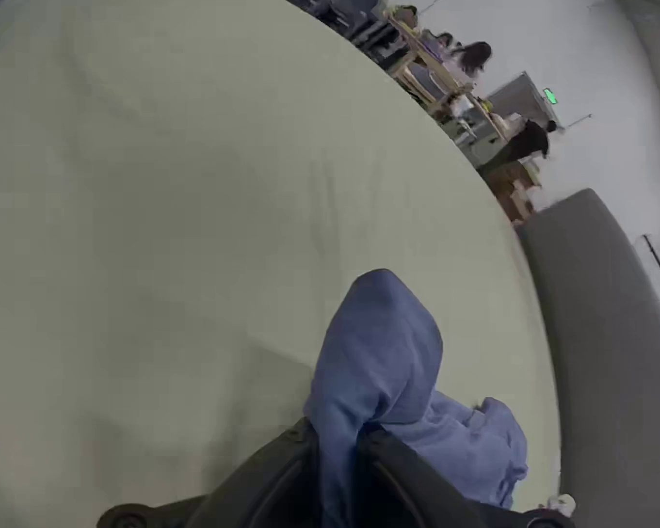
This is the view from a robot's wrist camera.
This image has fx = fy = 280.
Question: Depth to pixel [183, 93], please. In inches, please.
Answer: Close to 9.4 inches.

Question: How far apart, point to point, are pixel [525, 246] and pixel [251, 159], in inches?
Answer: Close to 52.9 inches.

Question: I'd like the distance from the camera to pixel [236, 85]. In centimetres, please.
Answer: The camera is 30.0 centimetres from pixel [236, 85].

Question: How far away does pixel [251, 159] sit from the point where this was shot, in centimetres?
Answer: Close to 25.5 centimetres.

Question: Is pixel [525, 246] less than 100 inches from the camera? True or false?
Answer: True.

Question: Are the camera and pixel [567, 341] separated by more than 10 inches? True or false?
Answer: True.

